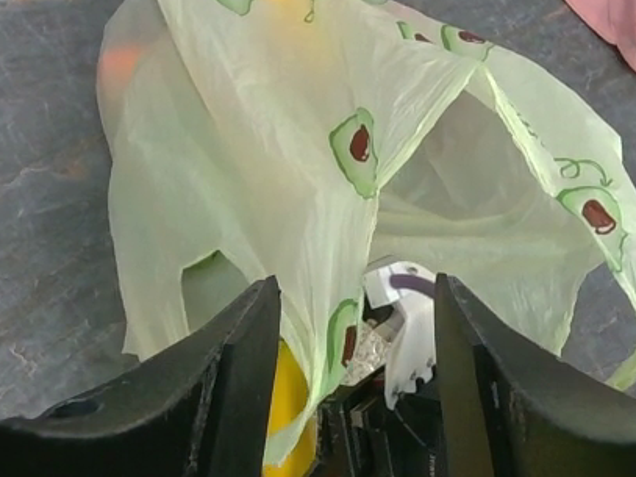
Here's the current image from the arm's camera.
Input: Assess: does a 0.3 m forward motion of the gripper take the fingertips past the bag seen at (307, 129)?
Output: Yep
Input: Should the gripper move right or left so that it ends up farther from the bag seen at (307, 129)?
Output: Right
